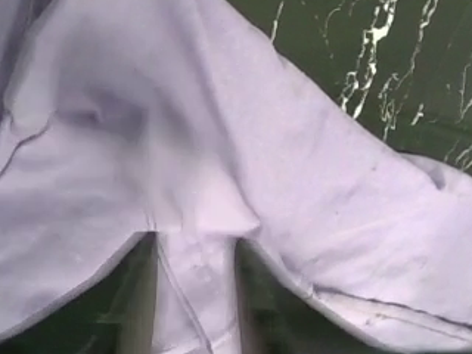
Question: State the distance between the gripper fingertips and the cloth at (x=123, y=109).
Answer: 0.111 meters away.

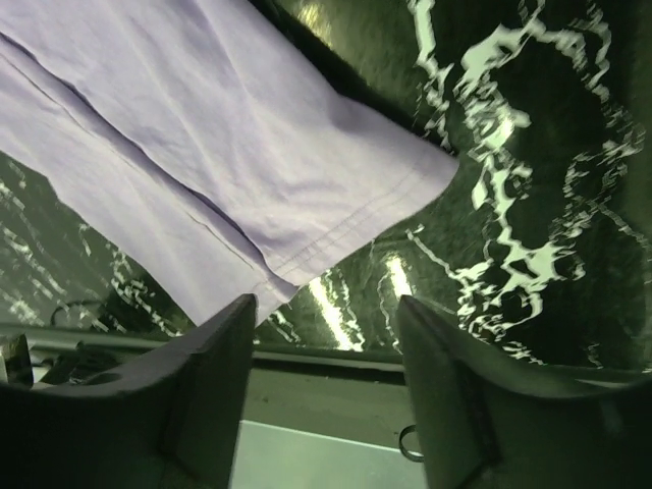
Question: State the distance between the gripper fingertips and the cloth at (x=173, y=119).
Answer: 0.151 meters away.

